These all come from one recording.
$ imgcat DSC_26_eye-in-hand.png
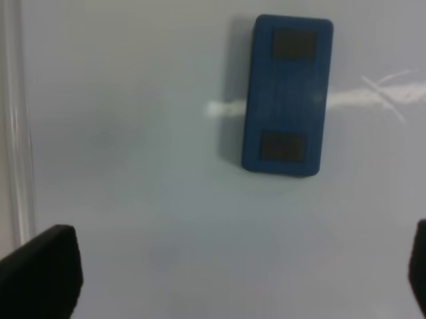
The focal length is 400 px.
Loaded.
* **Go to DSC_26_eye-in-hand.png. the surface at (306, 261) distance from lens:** 12 inches
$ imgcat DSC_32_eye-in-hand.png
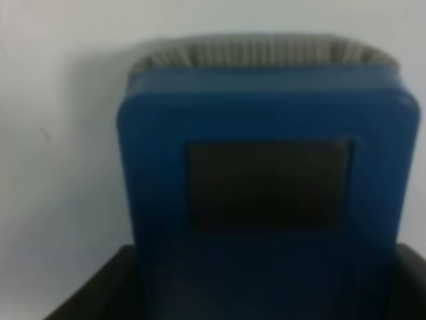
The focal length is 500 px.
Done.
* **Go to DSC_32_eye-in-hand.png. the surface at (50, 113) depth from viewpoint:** 4 inches
